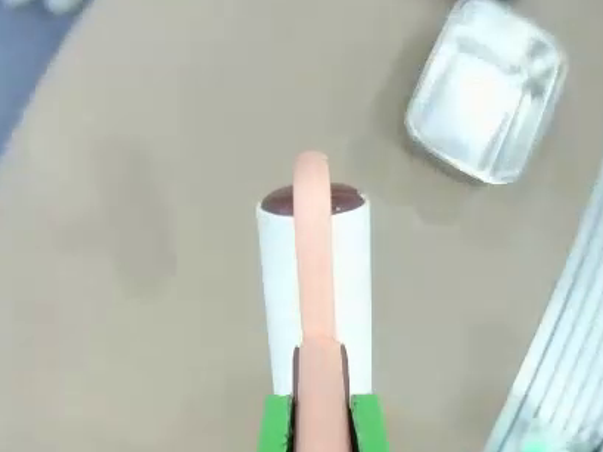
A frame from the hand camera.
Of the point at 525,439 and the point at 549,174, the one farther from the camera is the point at 525,439.
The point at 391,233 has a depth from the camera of 21.1 inches.
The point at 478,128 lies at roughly 21.9 inches from the camera.
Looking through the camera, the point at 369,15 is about 22.0 inches away.
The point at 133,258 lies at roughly 19.9 inches from the camera.
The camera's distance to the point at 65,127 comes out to 20.0 inches.
